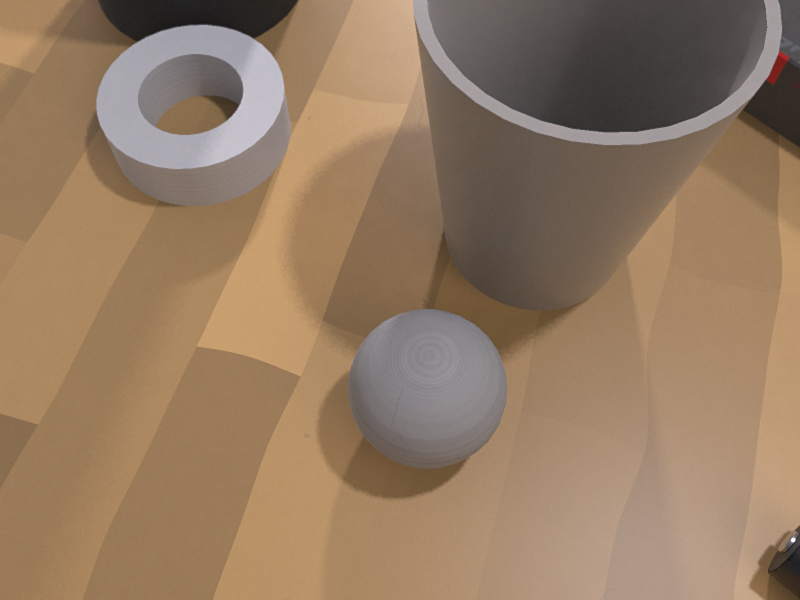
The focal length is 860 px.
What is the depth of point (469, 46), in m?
0.221
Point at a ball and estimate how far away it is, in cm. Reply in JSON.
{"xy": [427, 388], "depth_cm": 19.6}
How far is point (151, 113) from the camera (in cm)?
27.4
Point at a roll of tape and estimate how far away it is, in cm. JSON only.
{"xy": [180, 78], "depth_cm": 27.6}
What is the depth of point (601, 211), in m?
0.189
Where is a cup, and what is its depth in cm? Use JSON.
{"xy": [581, 72], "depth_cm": 23.8}
